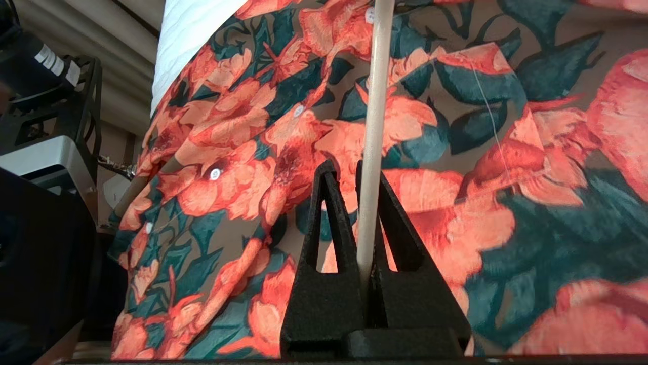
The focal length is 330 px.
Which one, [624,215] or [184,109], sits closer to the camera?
[624,215]

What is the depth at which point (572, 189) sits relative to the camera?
153 millimetres

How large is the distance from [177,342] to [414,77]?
269mm

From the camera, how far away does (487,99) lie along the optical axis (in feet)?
0.648

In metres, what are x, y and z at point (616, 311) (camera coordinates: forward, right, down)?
(0.124, 0.113, 0.049)

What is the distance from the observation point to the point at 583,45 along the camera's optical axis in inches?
6.93

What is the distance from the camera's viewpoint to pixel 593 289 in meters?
0.132

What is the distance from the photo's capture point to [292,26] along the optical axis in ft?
1.131

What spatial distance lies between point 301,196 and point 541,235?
151 millimetres

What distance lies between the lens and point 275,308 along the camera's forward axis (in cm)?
22.9

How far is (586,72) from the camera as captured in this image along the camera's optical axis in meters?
0.172

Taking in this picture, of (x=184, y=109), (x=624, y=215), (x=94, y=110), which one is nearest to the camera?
(x=624, y=215)

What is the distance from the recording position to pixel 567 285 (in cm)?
13.8

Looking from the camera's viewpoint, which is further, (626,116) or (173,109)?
(173,109)

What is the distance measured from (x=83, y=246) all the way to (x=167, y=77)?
269 mm

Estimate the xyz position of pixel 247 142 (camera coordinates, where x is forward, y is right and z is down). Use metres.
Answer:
(0.319, -0.075, -0.040)

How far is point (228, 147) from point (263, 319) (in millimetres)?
175
